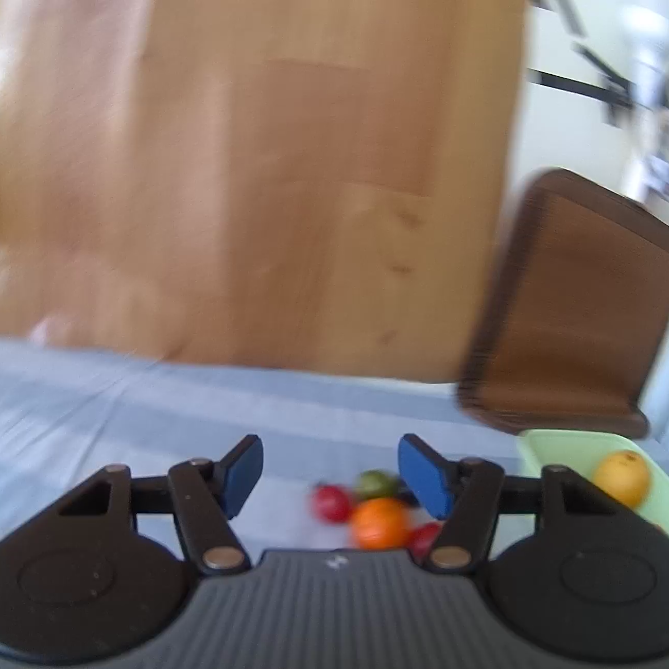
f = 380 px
the red fruit @ (x=330, y=503), width
A rough figure will do. Tell me briefly.
Answer:
The red fruit @ (x=330, y=503) measures 1 inch across.
The wooden board @ (x=224, y=195) to the green fruit @ (x=375, y=481), how far? A rough figure will do. Tell me briefly.
Answer:
Measured in 3D, the distance from the wooden board @ (x=224, y=195) to the green fruit @ (x=375, y=481) is 12 inches.
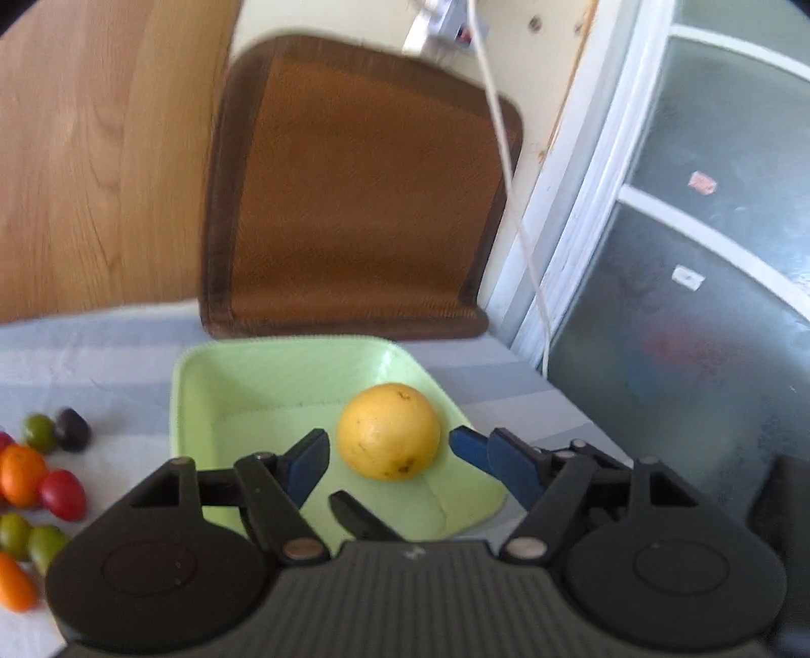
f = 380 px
The brown mat @ (x=365, y=202) to the green tray @ (x=252, y=384), how far? A rough figure will do. Tell me briefly.
Answer:
Measured in 3D, the distance from the brown mat @ (x=365, y=202) to the green tray @ (x=252, y=384) is 9 inches.
